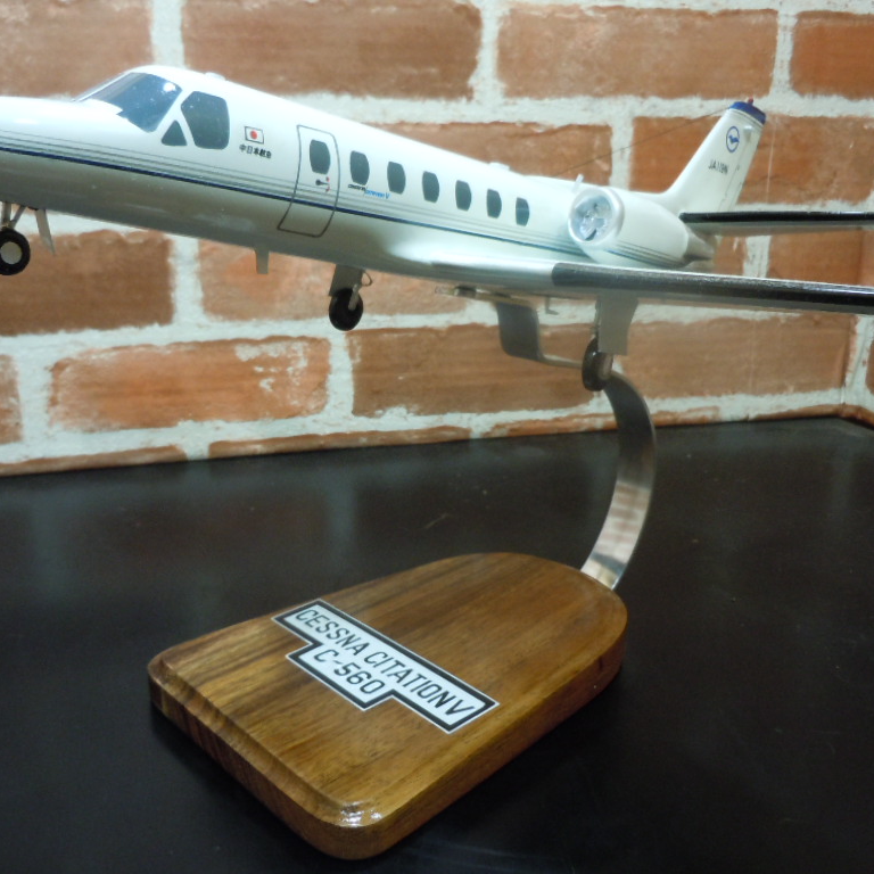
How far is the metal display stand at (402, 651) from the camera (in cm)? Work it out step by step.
Edges: (193, 742), (648, 407)
True size ≈ 22.7 cm
Apparent size = √((648 - 193)² + (742 - 407)²) = 565 px
Focal length ≈ 940 px
Distance from the camera = focal length · true size / apparent size = 940 · 22.7 / 565 = 37.8 cm
